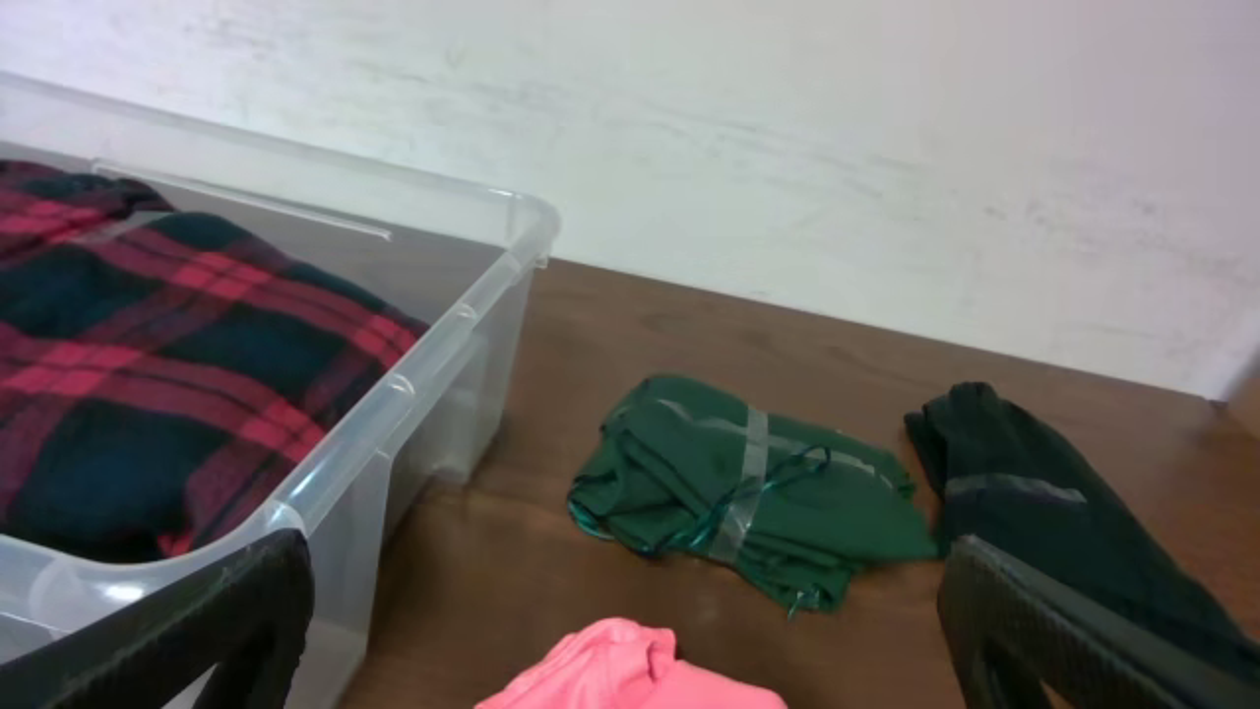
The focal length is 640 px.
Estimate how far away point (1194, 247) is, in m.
0.557
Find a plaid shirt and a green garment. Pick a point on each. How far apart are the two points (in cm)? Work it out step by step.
Plaid shirt: pixel (193, 351), depth ≈ 23.8 cm
Green garment: pixel (662, 483), depth ≈ 31.4 cm
Gap in the image plane ≈ 19.2 cm
Depth gap = 31.4 - 23.8 = 7.6 cm
Distance = sqrt(gap in the image plane^2 + depth gap^2) = sqrt(19.2^2 + 7.6^2) = 20.6 cm
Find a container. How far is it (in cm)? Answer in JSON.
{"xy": [440, 239], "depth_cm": 35.7}
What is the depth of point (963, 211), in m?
0.563
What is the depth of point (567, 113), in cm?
55.7
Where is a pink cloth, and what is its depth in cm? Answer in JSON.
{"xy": [611, 668], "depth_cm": 23.1}
